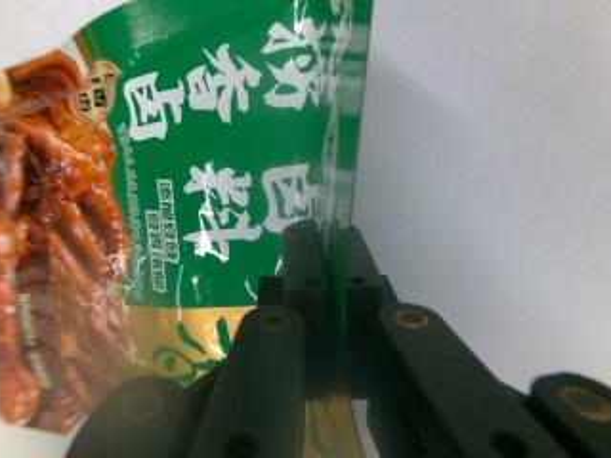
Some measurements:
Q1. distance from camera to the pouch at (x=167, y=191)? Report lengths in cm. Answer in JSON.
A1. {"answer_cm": 16.5}

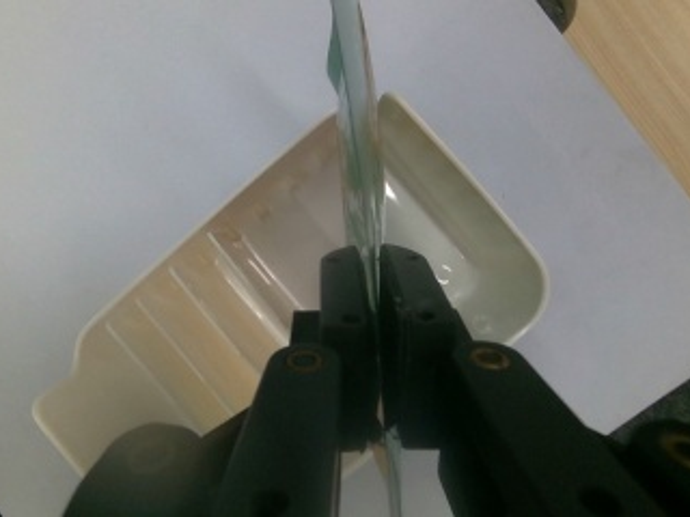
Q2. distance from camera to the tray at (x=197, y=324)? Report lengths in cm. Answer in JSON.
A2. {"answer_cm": 30.0}

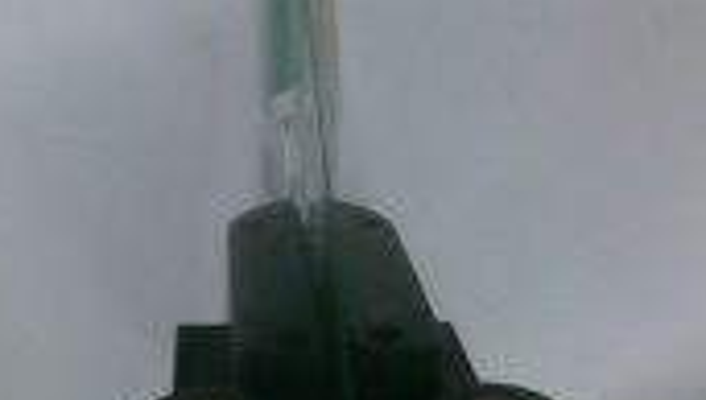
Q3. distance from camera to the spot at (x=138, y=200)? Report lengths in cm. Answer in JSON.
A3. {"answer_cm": 30.8}

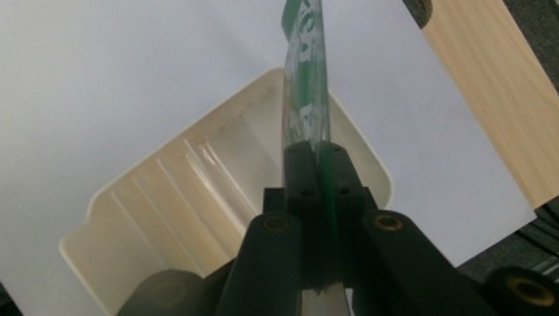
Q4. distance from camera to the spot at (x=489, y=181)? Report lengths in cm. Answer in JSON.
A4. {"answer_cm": 32.8}

